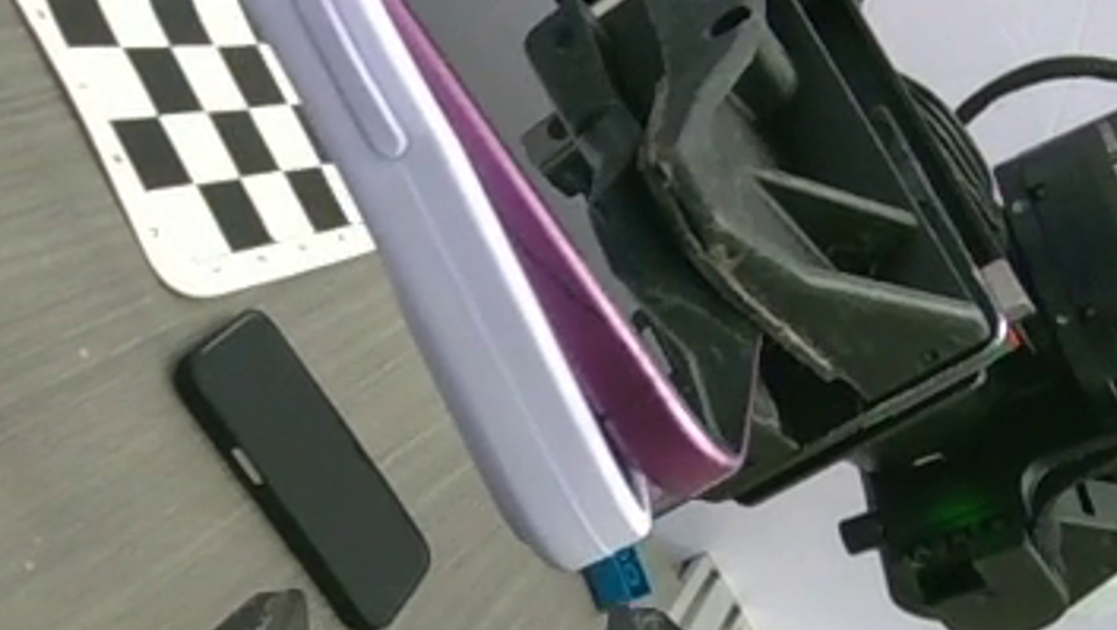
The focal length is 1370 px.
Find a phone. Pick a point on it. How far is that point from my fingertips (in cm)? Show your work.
Where the fingertips would meet: at (445, 622), depth: about 14.9 cm
Phone: at (273, 425), depth: about 61.8 cm
Ahead = object depth - fingertip depth = 61.8 - 14.9 = 46.9 cm
Right of the fingertips: about -8.8 cm
Down from the fingertips: about -3.0 cm
Distance = sqrt(ahead^2 + right^2 + down^2) = sqrt(46.9^2 + (-8.8)^2 + (-3.0)^2) = 47.8 cm
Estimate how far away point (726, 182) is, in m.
0.184
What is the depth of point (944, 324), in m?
0.211
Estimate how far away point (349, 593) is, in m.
0.614
